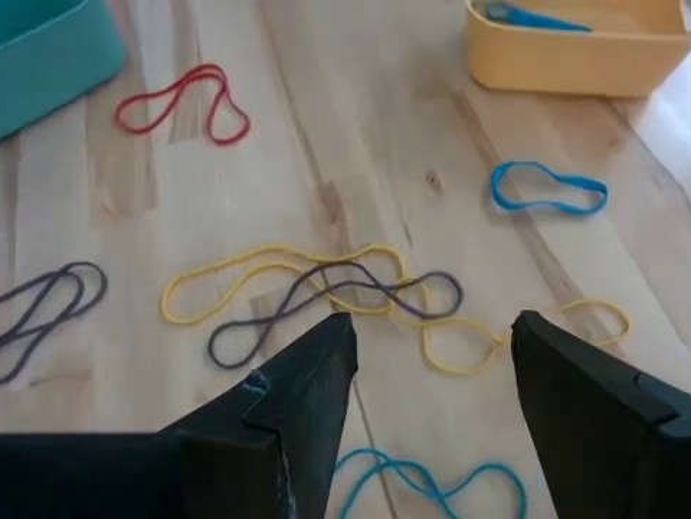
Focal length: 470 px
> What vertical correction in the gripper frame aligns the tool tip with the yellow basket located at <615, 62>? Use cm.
up 6.6
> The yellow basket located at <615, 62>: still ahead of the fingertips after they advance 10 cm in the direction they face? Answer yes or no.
yes
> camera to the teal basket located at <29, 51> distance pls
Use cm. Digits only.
29.0
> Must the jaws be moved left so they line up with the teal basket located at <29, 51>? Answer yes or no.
yes
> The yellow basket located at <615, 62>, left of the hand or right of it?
right
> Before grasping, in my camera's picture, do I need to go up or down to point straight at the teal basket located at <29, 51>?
up
